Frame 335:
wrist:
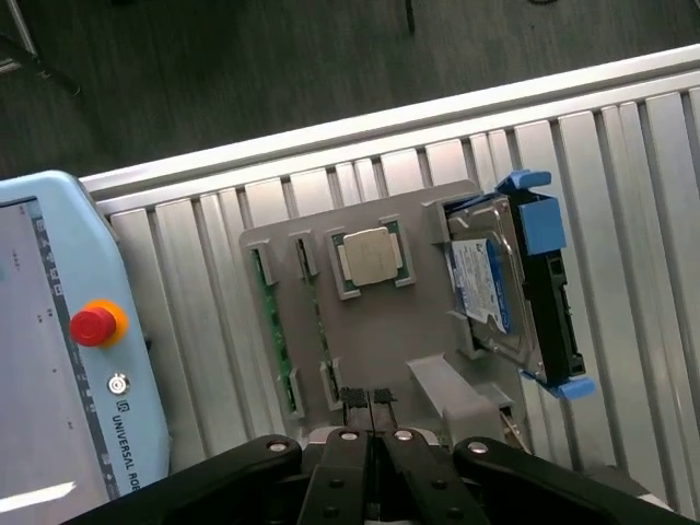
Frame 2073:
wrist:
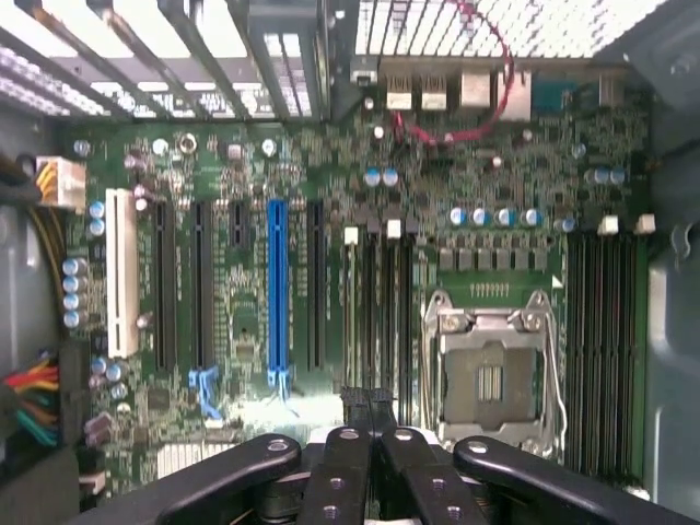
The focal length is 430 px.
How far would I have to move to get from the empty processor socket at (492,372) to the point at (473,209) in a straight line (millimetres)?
91 mm
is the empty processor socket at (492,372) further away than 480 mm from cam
no
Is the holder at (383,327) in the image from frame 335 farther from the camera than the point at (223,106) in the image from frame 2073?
yes
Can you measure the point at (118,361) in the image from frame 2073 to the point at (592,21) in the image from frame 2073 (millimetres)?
275 mm
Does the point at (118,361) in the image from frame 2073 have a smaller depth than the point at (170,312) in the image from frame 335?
yes
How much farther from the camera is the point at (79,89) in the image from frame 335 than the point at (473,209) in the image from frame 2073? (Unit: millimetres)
955 mm
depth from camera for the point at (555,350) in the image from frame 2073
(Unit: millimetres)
241 mm
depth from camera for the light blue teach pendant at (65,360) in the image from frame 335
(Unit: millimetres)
339 mm
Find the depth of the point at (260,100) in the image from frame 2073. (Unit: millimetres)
201 mm
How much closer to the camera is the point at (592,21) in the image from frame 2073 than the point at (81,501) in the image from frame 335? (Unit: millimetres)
179 mm
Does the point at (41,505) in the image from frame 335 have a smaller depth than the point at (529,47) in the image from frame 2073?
no
